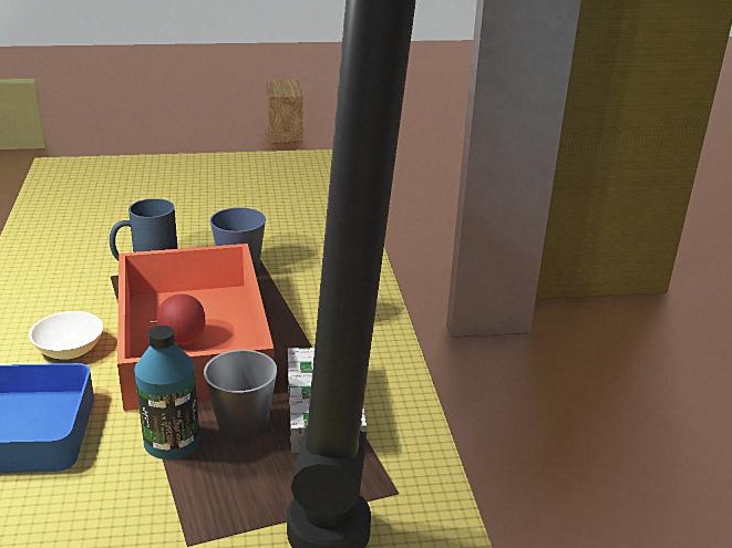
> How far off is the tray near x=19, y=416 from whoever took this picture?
3.7ft.
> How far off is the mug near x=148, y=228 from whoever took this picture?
4.6ft.
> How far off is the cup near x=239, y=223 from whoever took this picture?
4.9ft.
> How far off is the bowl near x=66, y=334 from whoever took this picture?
4.3ft.
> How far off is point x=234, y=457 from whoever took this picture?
3.6ft.
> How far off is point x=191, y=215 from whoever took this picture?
5.5ft.
